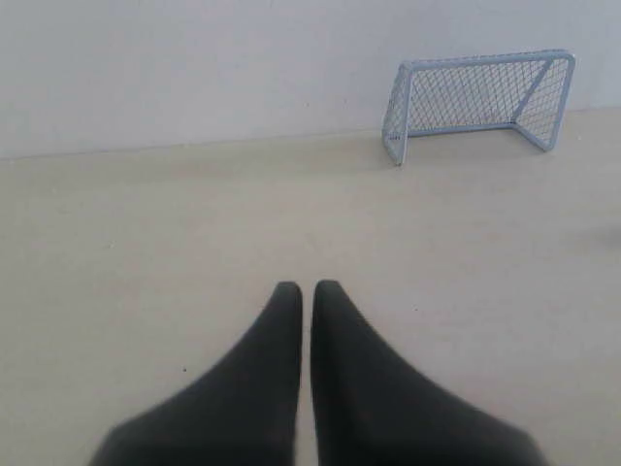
Operator: Estimate the camera's range to the point at 408,326. Use centimetres.
Robot: 37.3 centimeters.
Operator: Farther one, the goal seen at 480,92 or the point at 202,259?
Robot: The goal seen at 480,92.
Operator: In the actual world, the goal seen at 480,92 is how far from the point at 386,69 (centimetres)?
Robot: 13.3 centimeters.
Operator: What's the camera depth reading for the point at 386,69 (centimetres)?
Robot: 67.4 centimeters.
Operator: Relative to the camera, is the point at 114,308 nearer than the point at 347,31? (Y/N)
Robot: Y.
Operator: What's nearer the camera in this picture, the point at 488,184 or the point at 582,309?
Robot: The point at 582,309.
Operator: What's the spatial distance between the point at 347,31 and the point at 408,326 (centimetres)?
Robot: 42.2 centimeters.
